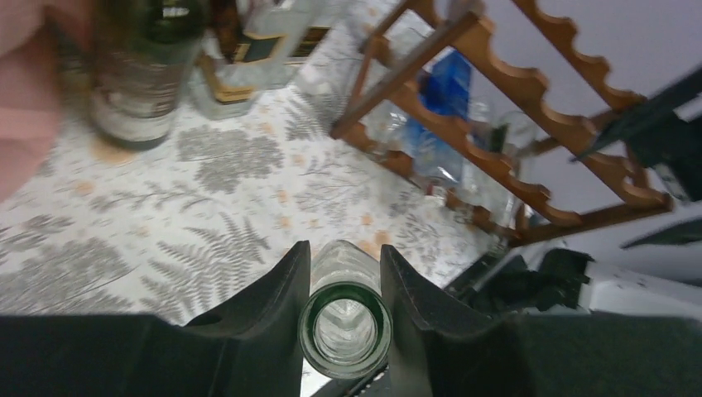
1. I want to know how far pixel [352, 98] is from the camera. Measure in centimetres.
53.1 cm
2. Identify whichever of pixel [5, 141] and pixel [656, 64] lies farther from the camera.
pixel [656, 64]
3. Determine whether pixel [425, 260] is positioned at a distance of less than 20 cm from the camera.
no
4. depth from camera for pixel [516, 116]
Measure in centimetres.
72.3 cm
